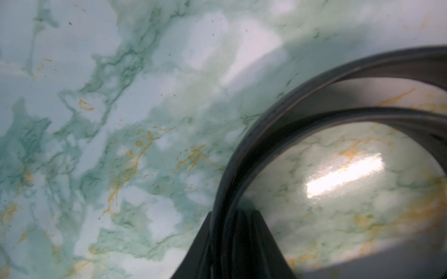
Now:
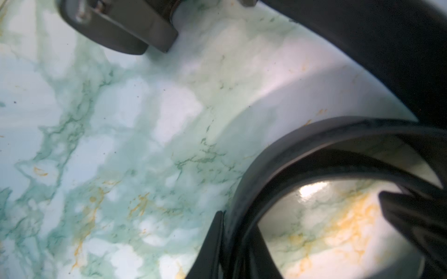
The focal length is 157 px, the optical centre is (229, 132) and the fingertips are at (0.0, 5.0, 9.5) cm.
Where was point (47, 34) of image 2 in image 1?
out of view
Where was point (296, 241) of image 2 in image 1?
[363, 223]
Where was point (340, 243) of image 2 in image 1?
[413, 232]
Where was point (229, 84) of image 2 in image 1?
[327, 33]
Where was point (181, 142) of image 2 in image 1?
[253, 94]
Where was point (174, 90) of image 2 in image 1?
[258, 32]
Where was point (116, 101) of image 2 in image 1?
[187, 36]
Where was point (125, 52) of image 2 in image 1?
out of view
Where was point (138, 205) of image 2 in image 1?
[189, 157]
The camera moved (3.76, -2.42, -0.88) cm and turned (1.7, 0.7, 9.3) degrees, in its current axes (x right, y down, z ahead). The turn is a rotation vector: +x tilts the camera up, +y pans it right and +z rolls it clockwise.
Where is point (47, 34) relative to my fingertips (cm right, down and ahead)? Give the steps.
Same point in image 1: out of view, so can't triangulate
Depth ≈ 9.5 cm
Right of the camera ≈ -11.1 cm
Down from the camera ≈ -5.5 cm
Offset = (right, down, depth) - fingertips = (-11.1, -5.5, 9.5) - (0.0, 5.0, 9.5) = (-11.1, -10.5, 0.0) cm
Between the fingers? no
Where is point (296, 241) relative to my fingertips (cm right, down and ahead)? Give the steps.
Same point in image 1: (363, 223)
Lens distortion: small
With the camera's turn undone = (363, 223) rotated by (-1.7, -0.7, -9.3) degrees = (375, 205)
Shift in x = 375 - 296 = 79 px
Pixels from centre = 375 - 229 = 146 px
Depth = (focal length * move right - pixels from centre * move ahead) / shift = (157 * 3.76 - 146 * (-0.88)) / 79 = (590.32 - (-128.48)) / 79 = 718.8 / 79 = 9.1 cm
Right of the camera ≈ 3.9 cm
Down from the camera ≈ 6.0 cm
Offset = (right, down, depth) - fingertips = (3.9, 6.0, 9.1) - (0.0, 5.0, 9.5) = (3.9, 1.0, -0.4) cm
Between the fingers? maybe
